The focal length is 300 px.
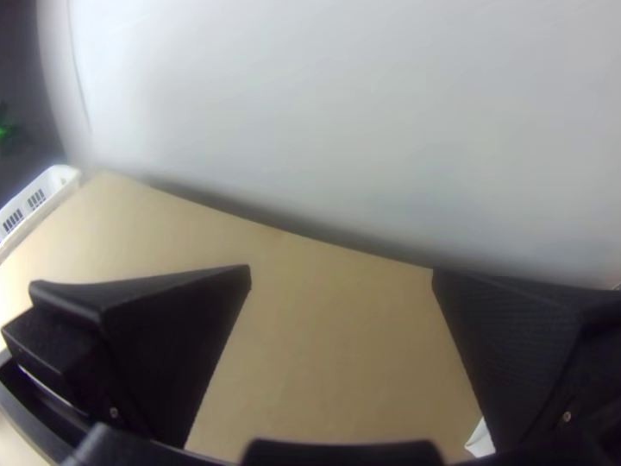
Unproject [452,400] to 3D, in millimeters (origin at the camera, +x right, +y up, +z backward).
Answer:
(155, -202, -276)

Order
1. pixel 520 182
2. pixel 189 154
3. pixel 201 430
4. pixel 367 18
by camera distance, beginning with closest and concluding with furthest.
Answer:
pixel 201 430 → pixel 367 18 → pixel 520 182 → pixel 189 154

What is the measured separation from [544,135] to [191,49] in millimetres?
649

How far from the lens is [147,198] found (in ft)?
1.896

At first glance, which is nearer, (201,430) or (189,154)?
(201,430)

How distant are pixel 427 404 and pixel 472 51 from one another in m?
0.446

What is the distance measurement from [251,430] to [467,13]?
565 mm

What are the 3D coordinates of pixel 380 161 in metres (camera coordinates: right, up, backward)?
(0.114, 0.116, -0.465)

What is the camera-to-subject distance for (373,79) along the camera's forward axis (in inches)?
15.07

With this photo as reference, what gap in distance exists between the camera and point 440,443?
241 millimetres

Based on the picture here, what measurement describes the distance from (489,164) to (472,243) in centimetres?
16.3

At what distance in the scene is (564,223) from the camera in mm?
375

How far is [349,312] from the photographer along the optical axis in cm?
38.2

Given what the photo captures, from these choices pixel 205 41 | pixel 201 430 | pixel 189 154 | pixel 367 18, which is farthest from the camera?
pixel 189 154

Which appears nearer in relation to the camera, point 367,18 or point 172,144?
point 367,18

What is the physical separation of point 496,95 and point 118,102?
0.932 meters

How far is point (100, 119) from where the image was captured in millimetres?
786

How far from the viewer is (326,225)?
1.991 ft

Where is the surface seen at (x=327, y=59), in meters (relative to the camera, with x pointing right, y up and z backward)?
(0.020, 0.259, -0.391)

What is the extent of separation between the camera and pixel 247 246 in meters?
0.474

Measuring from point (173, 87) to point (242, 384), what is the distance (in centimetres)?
59.4

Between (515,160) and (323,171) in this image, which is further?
(323,171)

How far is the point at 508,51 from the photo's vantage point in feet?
0.882
